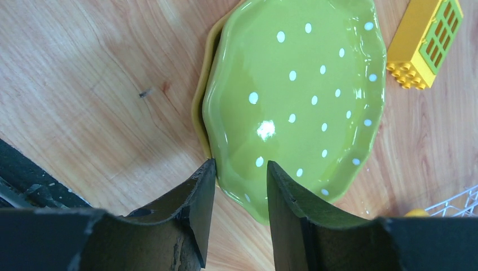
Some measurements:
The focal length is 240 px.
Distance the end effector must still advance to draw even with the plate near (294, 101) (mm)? Still 63 millimeters.
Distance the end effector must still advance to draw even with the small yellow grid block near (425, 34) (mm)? Still 168 millimeters.
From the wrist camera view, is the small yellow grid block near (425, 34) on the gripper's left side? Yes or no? no
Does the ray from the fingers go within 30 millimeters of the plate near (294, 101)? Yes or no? no
